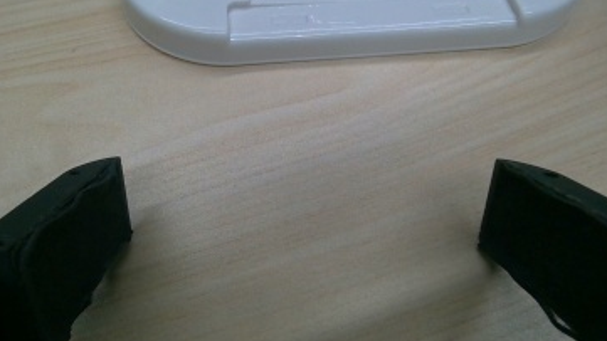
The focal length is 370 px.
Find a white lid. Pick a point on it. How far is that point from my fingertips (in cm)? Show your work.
Where the fingertips would meet: at (305, 175), depth ~ 11.2 cm
White lid: at (226, 7), depth ~ 11.6 cm
Forward = object depth - fingertip depth = 11.6 - 11.2 = 0.4 cm
Right of the fingertips ~ -2.5 cm
Down from the fingertips ~ -5.3 cm
Straight-line distance = sqrt(forward**2 + right**2 + down**2) = sqrt(0.4**2 + (-2.5)**2 + (-5.3)**2) = 5.9 cm
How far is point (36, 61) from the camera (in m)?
0.123
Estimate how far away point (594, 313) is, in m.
0.062
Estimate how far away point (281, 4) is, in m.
0.119
